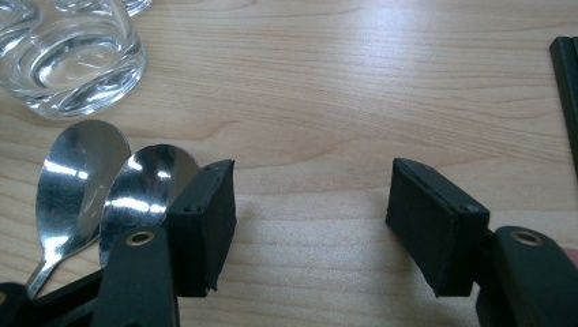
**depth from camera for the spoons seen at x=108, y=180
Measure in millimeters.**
Close to 105 mm.

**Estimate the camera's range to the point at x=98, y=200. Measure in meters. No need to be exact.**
It's 0.10 m away.

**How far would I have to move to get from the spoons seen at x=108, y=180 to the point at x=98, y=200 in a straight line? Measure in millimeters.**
Estimated: 8 mm.

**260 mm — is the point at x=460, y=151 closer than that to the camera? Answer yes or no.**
Yes.

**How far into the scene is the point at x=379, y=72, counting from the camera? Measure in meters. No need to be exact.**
Roughly 0.15 m from the viewpoint.

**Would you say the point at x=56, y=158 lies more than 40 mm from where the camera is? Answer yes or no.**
Yes.

